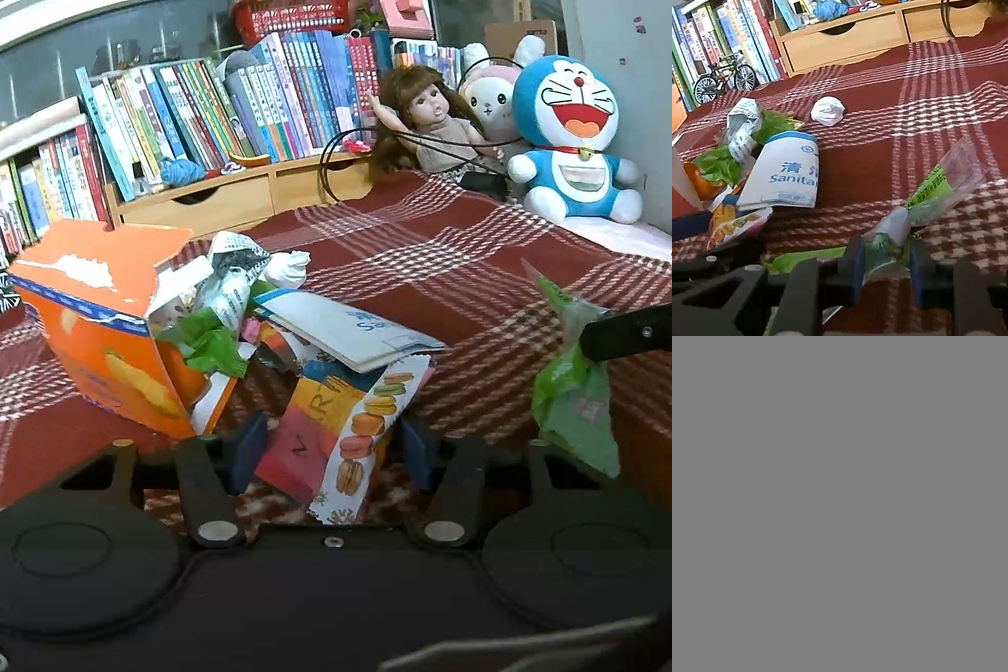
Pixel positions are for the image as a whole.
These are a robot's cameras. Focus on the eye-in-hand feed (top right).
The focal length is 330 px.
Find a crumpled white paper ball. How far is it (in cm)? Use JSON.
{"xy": [827, 110], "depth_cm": 35.8}
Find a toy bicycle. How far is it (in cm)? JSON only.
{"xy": [724, 81], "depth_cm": 66.4}
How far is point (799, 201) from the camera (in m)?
0.239
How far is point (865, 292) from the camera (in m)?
0.181
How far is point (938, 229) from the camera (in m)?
0.206
